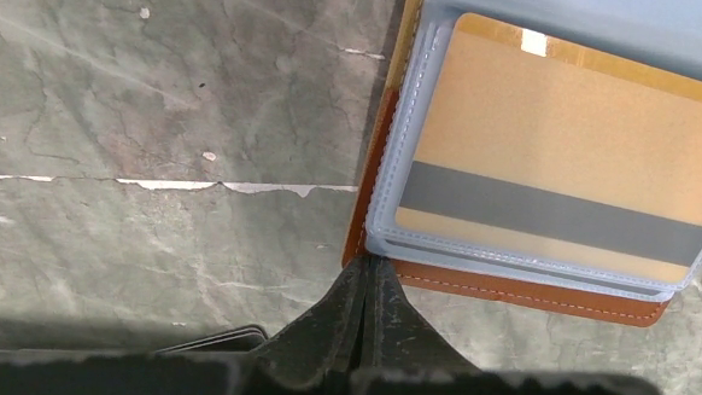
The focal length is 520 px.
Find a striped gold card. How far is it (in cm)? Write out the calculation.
Pixel: (589, 154)
Endpoints: (562, 261), (622, 58)
Size in pixels = sqrt((622 - 562)^2 + (261 - 58)^2) = 212 px
Actual size: about 5.4 cm
Distance = focal length * actual size / size in pixels = 520 * 5.4 / 212 = 13.2 cm
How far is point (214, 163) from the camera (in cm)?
13.6
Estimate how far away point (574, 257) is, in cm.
14.2
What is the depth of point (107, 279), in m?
0.151
